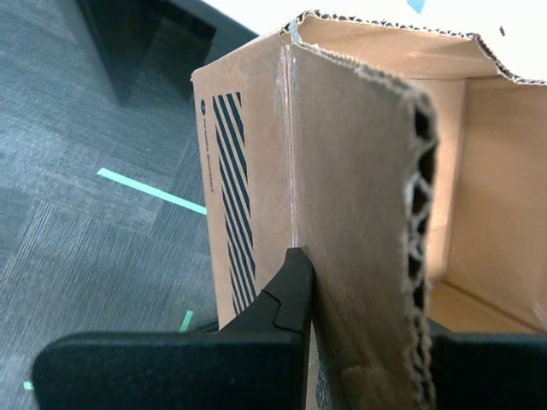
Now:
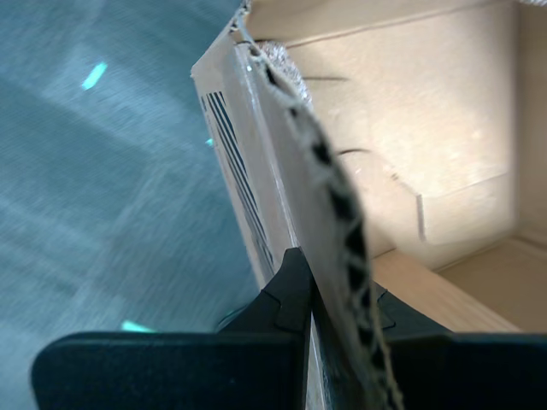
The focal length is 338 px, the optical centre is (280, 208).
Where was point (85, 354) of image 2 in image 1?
on the gripper
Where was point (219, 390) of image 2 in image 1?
on the gripper
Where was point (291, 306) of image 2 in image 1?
on the gripper
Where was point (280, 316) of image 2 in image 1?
on the gripper
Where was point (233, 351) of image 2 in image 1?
on the gripper
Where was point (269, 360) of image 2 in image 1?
on the gripper
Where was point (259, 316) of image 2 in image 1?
on the gripper
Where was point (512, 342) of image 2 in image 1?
on the gripper
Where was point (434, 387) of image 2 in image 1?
on the gripper
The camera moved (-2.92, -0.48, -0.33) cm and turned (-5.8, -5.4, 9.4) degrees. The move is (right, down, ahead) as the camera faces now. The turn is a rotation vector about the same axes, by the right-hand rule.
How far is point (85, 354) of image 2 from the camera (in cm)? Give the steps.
In image 1: it moves with the camera, so can't triangulate
Estimated depth ≈ 3.4 cm
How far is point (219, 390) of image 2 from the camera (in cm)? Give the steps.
In image 1: it moves with the camera, so can't triangulate
Estimated depth ≈ 3.6 cm
